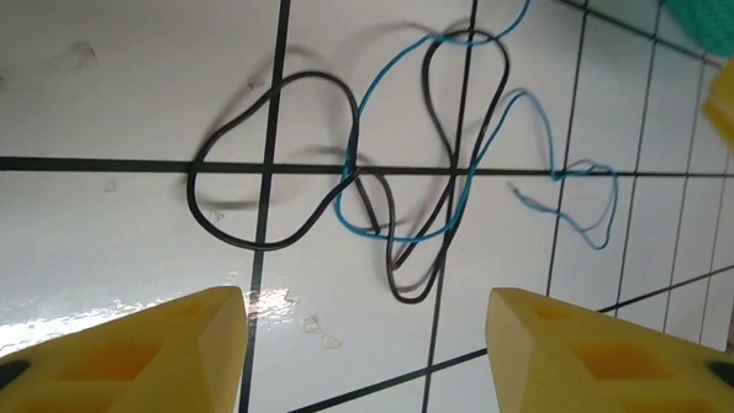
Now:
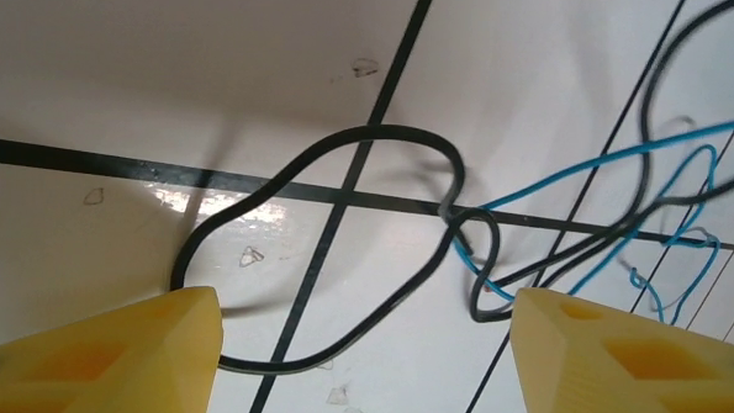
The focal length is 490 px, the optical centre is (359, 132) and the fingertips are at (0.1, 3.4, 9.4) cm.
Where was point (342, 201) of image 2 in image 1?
[267, 171]
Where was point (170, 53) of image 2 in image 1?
[137, 95]
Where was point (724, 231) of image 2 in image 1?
[614, 160]
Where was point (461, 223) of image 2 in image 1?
[358, 177]
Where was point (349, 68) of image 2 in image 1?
[246, 84]
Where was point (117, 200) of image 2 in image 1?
[125, 186]
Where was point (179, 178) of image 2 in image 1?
[162, 168]
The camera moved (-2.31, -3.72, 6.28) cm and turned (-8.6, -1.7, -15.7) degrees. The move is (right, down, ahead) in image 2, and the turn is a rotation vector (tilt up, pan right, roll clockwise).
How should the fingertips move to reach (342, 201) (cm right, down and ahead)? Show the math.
Same point in image 1: (267, 171)
Lens distortion: small
With the camera's turn undone = (267, 171) rotated by (8.6, 1.7, 15.7) degrees = (284, 74)
Parallax in y = 74 - 201 = -127 px
Pixels from centre = 74 - 132 = -58 px
Depth = (focal length * move down - pixels from centre * move ahead) / parallax = (490 * (-3.72) - (-58) * 6.28) / (-127) = (-1822.8 - (-364.24)) / (-127) = -1458.56 / (-127) = 11.5 cm
Right of the camera = (x - centre x) * depth / focal length = (342 - 359) * 11.5 / 490 = -0.4 cm
Down from the camera = (y - centre y) * depth / focal length = (201 - 132) * 11.5 / 490 = 1.6 cm
From the fingertips = (right, down, depth) - fingertips = (-0.4, 1.6, 11.5) - (0.1, 3.4, 9.4) = (-0.5, -1.8, 2.1) cm
Between the fingers? no
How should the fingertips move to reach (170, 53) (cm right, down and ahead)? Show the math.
Same point in image 1: (137, 95)
Lens distortion: small
With the camera's turn undone = (137, 95) rotated by (8.6, 1.7, 15.7) degrees = (176, -37)
Parallax in y = -37 - 53 = -90 px
Pixels from centre = -37 - 132 = -169 px
Depth = (focal length * move down - pixels from centre * move ahead) / parallax = (490 * (-3.72) - (-169) * 6.28) / (-90) = (-1822.8 - (-1061.32)) / (-90) = -761.48 / (-90) = 8.5 cm
Right of the camera = (x - centre x) * depth / focal length = (170 - 359) * 8.5 / 490 = -3.3 cm
Down from the camera = (y - centre y) * depth / focal length = (53 - 132) * 8.5 / 490 = -1.4 cm
From the fingertips = (right, down, depth) - fingertips = (-3.3, -1.4, 8.5) - (0.1, 3.4, 9.4) = (-3.4, -4.8, -0.9) cm
Between the fingers? no
